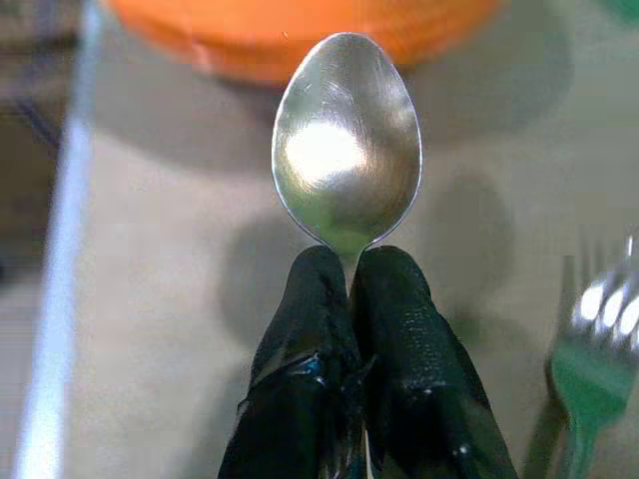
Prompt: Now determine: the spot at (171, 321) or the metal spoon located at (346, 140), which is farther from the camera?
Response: spot at (171, 321)

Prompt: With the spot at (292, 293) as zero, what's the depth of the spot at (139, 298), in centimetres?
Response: 8.6

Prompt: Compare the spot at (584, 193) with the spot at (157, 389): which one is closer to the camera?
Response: spot at (157, 389)

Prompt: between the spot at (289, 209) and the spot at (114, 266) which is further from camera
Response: spot at (114, 266)

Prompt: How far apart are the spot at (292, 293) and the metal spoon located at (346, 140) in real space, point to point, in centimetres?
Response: 5.1

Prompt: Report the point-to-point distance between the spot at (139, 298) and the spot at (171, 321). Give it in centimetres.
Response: 1.8

